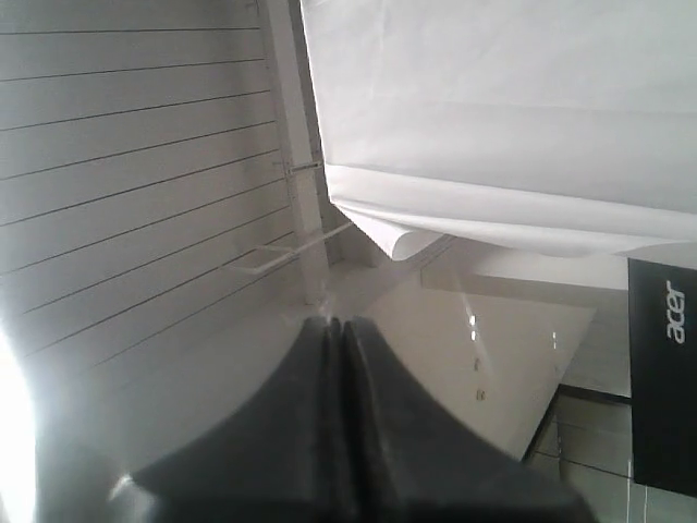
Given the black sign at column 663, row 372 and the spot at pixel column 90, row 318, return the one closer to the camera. The black sign at column 663, row 372
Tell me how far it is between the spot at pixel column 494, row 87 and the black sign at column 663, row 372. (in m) 0.52 m
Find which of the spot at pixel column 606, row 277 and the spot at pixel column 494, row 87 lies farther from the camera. The spot at pixel column 606, row 277
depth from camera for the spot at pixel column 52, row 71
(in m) 2.37 m
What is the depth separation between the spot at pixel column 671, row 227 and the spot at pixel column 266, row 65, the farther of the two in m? 2.72 m
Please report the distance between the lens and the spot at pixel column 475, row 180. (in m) 0.73 m
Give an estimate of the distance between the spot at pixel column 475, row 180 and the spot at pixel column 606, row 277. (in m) 2.99 m
